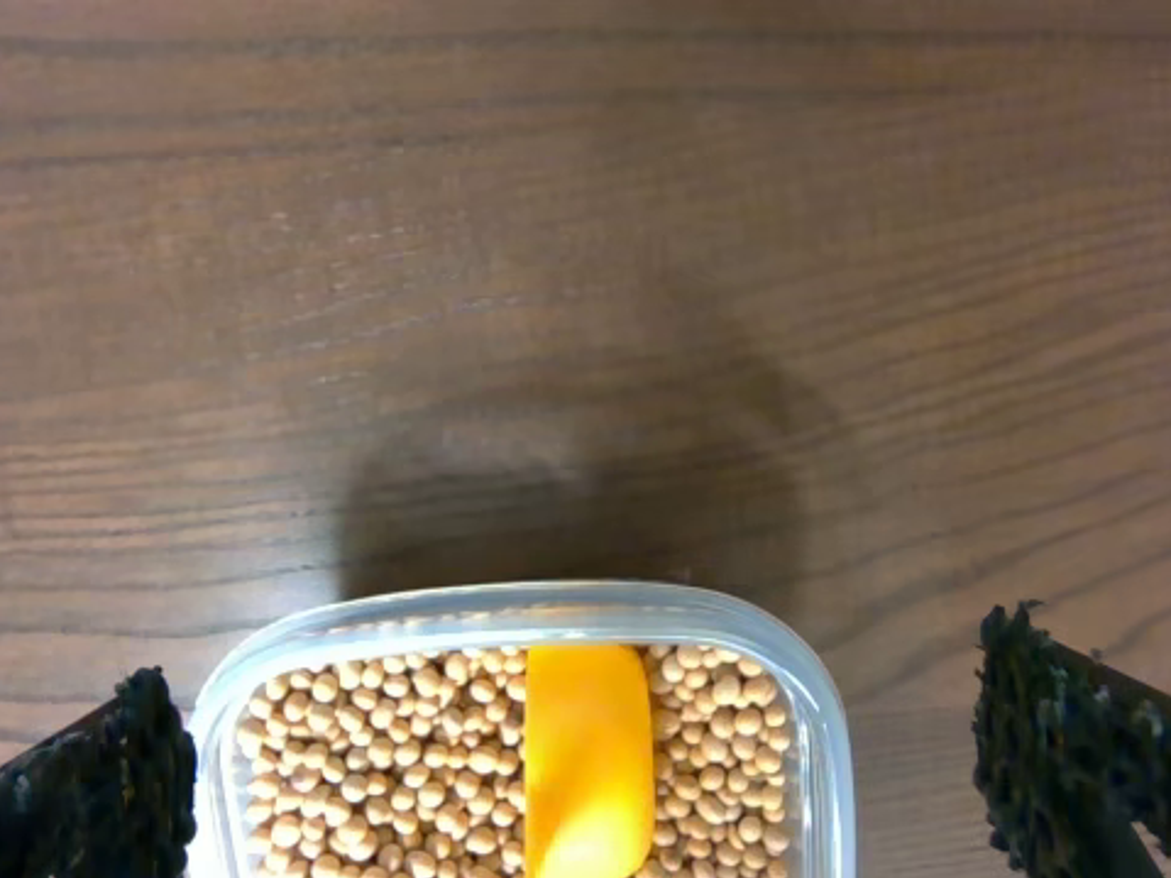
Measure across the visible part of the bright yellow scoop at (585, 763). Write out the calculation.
Real span ≈ 3.0 cm
Opposite edges: (526, 763), (651, 763)
Apparent span = 651 − 526 = 125 px
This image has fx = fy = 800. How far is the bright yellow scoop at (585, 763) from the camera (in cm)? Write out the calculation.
Distance from the camera = focal length × real span ÷ apparent span = 800 × 3.0 ÷ 125 = 19.2 cm
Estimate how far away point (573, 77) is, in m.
0.231
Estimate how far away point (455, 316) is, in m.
0.242
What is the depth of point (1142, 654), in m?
0.256
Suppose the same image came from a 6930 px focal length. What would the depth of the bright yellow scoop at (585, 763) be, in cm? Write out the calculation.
Distance from the camera = focal length × real span ÷ apparent span = 6930 × 3.0 ÷ 125 = 166.3 cm
